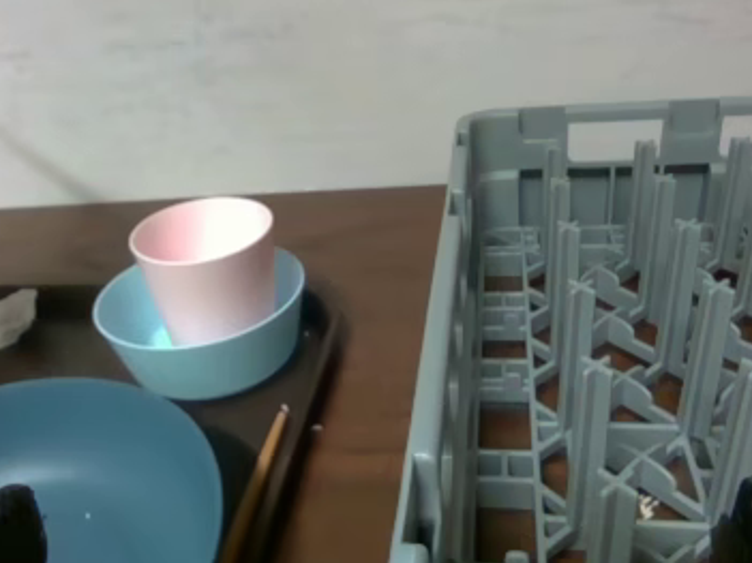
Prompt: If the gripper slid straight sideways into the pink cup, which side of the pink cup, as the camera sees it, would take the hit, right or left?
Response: right

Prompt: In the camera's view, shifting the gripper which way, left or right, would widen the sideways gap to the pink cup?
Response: right

